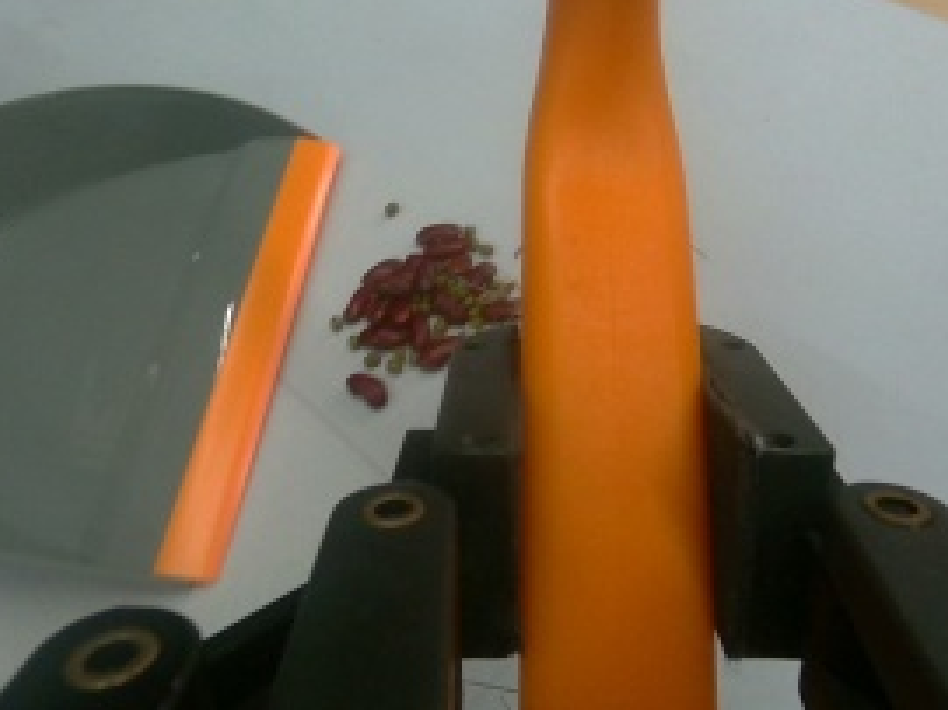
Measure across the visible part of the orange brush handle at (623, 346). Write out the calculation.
True size: about 2.1 cm
Endpoints: (522, 346), (697, 346)
Size in the image = 697 - 522 = 175 px
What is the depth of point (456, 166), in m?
0.298
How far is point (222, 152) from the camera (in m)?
0.298
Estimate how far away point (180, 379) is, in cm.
25.4
